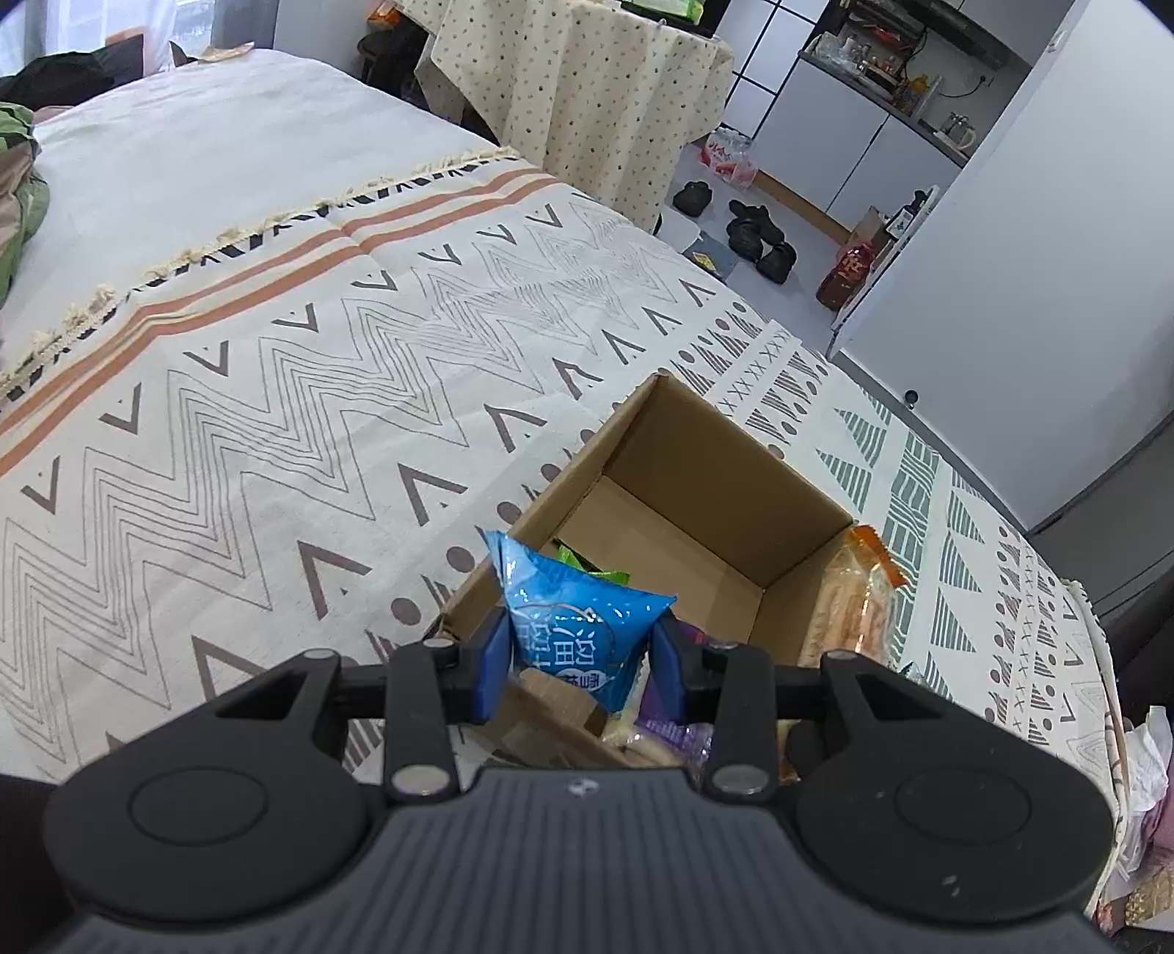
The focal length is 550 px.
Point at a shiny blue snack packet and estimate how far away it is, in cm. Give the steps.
Location: (581, 634)
Endpoints: (540, 670), (578, 569)
Span in the image = √((578 - 540)² + (670 - 569)²) = 108 px
True span ≈ 2.8 cm
Depth = focal length · true span / span in the image = 550 · 2.8 / 108 = 14.3 cm
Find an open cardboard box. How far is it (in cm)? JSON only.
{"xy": [703, 514], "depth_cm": 35.0}
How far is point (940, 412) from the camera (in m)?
1.383
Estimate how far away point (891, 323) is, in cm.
135.2
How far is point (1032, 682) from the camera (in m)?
0.410
